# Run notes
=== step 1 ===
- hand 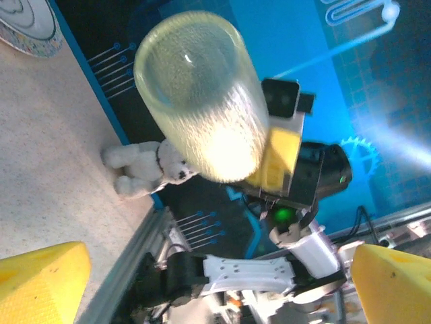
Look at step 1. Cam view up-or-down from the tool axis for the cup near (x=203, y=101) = Up
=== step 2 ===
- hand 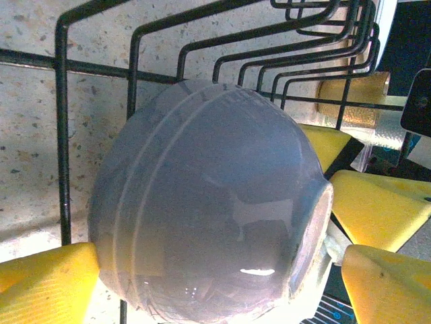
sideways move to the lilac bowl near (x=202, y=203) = Left by 0.006 metres
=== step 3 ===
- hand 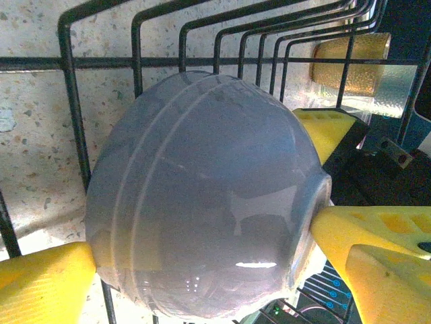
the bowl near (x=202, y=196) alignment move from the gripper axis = Left by 0.005 metres / up by 0.028 metres
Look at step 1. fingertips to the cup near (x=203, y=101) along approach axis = 0.065 metres
